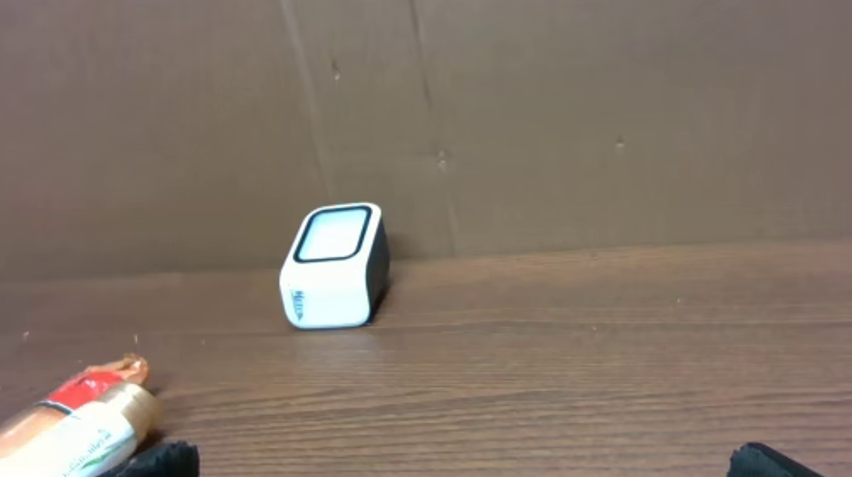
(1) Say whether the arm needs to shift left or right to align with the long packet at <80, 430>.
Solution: left
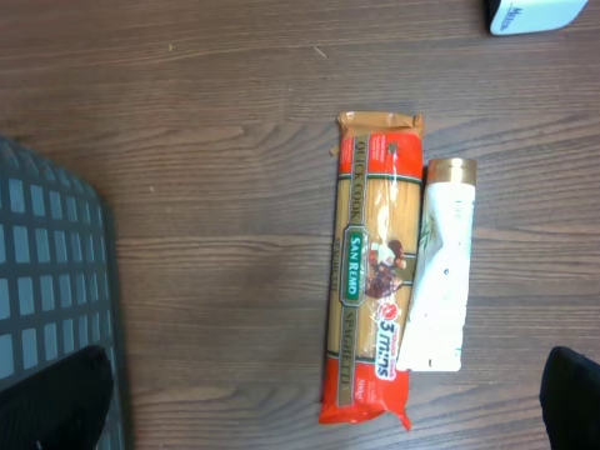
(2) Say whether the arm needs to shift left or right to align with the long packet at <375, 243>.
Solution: right
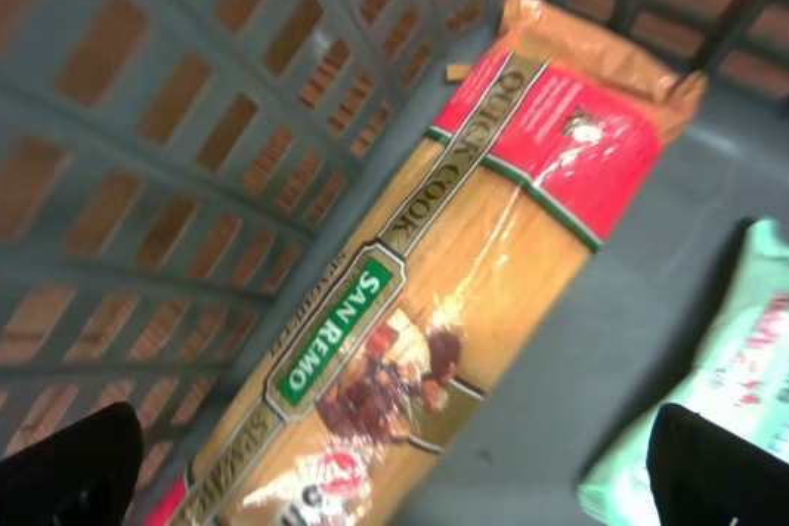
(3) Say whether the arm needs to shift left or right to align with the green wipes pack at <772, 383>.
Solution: right
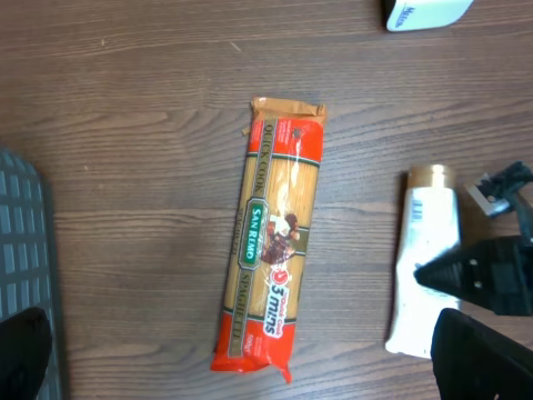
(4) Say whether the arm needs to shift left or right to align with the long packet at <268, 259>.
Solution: right
